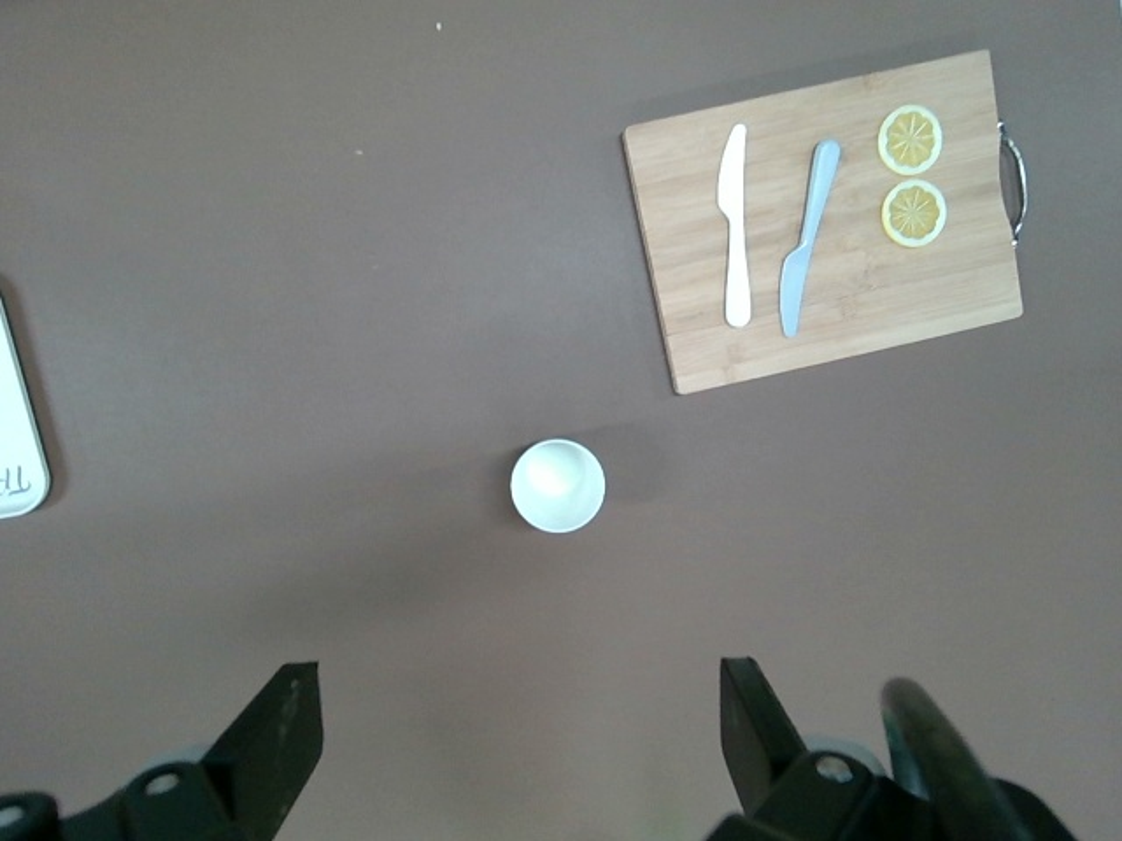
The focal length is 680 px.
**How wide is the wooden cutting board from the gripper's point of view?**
About 33.4 centimeters

